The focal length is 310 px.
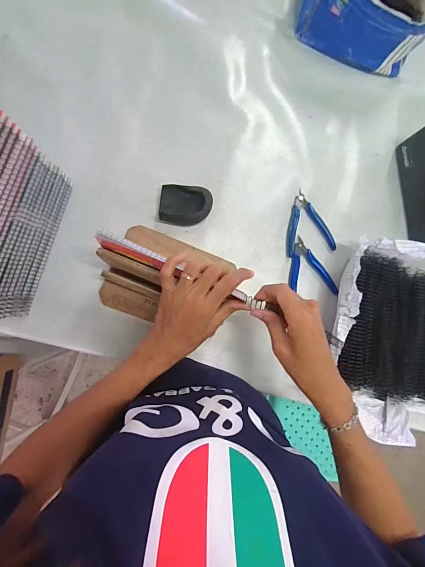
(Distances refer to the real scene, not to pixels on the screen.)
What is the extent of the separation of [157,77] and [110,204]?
233mm

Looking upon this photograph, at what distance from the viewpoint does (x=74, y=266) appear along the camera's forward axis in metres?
0.491

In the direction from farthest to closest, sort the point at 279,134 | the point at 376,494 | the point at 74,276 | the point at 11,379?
the point at 11,379, the point at 279,134, the point at 74,276, the point at 376,494

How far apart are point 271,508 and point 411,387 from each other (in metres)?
0.392

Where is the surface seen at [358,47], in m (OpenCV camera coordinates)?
(0.249, -0.401, 0.529)

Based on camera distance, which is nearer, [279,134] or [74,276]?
[74,276]

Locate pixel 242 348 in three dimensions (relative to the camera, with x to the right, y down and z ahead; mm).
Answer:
(52, 112, 536)

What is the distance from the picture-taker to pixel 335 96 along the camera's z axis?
56.2 cm

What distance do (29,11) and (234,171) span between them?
1.382ft

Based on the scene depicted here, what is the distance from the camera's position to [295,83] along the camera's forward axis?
555 mm

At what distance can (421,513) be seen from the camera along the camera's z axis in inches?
52.50

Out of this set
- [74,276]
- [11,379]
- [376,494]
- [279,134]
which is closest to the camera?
[376,494]

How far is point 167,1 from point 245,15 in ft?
0.448

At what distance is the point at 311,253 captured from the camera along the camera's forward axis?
1.795ft

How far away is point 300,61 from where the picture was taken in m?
0.556

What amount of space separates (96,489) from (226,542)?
0.100 meters

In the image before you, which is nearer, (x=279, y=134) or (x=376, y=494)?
(x=376, y=494)

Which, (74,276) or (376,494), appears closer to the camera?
(376,494)

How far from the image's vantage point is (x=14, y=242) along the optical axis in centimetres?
40.0

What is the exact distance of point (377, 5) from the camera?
0.454m

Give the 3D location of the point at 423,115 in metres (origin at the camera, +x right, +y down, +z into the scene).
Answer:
(0.406, -0.323, 0.596)

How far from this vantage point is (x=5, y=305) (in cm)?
42.3

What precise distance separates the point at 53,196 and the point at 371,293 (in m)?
0.526
